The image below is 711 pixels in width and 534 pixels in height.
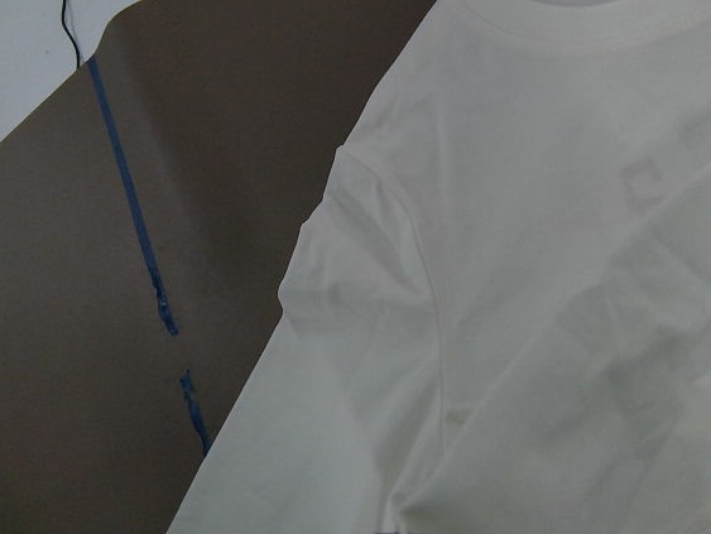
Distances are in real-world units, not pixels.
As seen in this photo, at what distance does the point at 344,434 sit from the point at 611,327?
0.531 feet

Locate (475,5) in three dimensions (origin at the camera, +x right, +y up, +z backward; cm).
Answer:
(6.8, 14.8, -32.8)

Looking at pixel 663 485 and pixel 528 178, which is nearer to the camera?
pixel 663 485

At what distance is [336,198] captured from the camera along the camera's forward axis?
0.359m

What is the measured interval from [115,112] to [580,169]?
1.190ft

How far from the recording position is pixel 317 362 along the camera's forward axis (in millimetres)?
361

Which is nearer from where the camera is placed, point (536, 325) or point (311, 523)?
point (536, 325)

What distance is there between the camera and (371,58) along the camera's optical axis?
0.358 metres

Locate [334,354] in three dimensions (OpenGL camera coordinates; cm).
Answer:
(-1.3, -5.3, -35.6)

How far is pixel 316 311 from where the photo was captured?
35.3cm

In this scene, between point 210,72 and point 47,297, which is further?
point 47,297

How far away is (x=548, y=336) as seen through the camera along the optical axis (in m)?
0.286

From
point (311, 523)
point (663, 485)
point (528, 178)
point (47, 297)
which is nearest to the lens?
point (663, 485)

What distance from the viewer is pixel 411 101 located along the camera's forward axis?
343mm

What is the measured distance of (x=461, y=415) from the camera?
310 mm

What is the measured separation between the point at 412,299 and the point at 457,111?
0.109 meters

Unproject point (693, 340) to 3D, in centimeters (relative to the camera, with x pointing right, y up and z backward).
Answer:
(15.3, -3.3, -26.5)

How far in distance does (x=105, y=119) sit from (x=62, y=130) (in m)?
0.055

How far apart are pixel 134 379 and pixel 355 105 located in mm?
260

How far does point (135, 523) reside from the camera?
0.427m

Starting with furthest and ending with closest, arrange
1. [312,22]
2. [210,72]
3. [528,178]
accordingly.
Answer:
[210,72]
[312,22]
[528,178]

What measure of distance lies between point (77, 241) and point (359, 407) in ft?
0.948

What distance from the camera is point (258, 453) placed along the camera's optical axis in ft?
1.237
